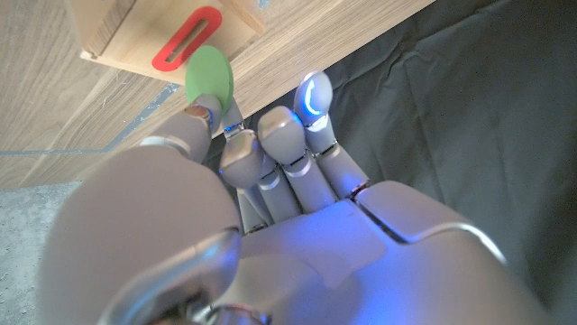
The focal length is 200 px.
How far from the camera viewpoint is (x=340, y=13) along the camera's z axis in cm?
31.2

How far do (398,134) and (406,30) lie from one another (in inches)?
7.49

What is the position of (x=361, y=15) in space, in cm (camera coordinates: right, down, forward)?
(13.0, -23.4, 33.6)

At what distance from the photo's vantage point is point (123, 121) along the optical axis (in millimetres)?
364

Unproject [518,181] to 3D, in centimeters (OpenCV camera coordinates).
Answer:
(41.9, 2.3, 35.8)

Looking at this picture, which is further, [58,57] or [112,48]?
[58,57]

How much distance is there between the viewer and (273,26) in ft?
0.940

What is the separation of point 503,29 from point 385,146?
253mm

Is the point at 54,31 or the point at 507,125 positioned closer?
the point at 54,31

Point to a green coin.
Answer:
(209, 76)

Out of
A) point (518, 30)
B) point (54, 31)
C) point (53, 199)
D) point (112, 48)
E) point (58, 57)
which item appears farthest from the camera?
point (53, 199)

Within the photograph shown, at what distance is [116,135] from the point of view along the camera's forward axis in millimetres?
401

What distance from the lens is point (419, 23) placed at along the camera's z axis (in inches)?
15.52

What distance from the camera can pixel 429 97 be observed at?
1.319 feet

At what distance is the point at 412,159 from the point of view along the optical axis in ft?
1.402

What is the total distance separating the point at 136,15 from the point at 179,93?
0.852 ft

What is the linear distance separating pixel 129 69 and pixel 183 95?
0.231 metres

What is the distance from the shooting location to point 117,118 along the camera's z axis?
1.150ft
